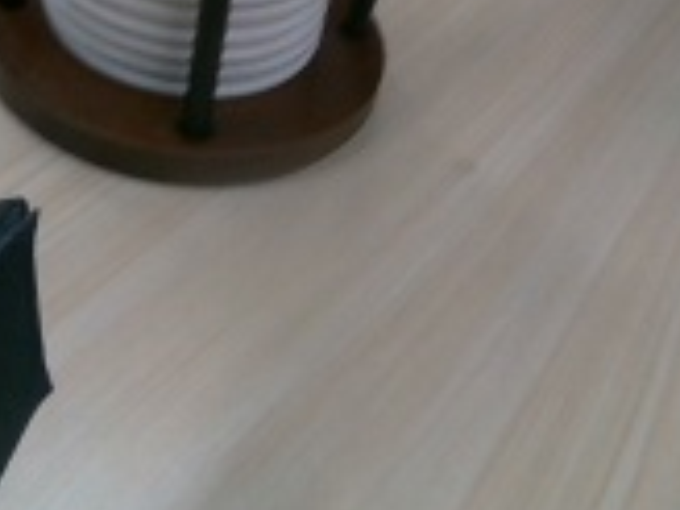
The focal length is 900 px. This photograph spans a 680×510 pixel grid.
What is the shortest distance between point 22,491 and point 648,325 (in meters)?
0.14

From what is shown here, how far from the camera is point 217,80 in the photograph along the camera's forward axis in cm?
19.3

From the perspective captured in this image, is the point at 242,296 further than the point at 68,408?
Yes

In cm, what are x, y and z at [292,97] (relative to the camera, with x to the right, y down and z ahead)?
(-1.2, -3.9, 22.1)

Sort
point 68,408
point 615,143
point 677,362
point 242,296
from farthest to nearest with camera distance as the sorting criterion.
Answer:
point 615,143
point 677,362
point 242,296
point 68,408

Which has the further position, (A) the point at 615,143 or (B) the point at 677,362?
(A) the point at 615,143

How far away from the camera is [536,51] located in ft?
0.95

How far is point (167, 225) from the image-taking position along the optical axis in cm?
19.9

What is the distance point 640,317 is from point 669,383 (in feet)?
0.06

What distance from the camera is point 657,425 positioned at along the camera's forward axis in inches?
7.83

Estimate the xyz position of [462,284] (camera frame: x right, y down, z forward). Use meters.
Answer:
(0.028, 0.006, 0.211)

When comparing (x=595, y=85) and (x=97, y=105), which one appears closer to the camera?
(x=97, y=105)

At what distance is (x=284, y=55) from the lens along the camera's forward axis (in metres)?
0.22

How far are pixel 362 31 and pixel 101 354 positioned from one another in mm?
119

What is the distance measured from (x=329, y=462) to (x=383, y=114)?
0.357 ft

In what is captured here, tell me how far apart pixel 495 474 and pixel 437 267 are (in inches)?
2.05

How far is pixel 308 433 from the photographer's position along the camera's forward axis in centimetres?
17.5

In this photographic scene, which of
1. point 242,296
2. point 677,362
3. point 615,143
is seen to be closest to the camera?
point 242,296

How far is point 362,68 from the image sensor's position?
0.24m

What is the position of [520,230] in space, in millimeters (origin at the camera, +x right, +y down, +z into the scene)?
(45, -7, 229)

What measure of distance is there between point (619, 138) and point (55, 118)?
162 millimetres

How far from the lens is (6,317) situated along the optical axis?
0.261ft

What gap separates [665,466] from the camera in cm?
19.2
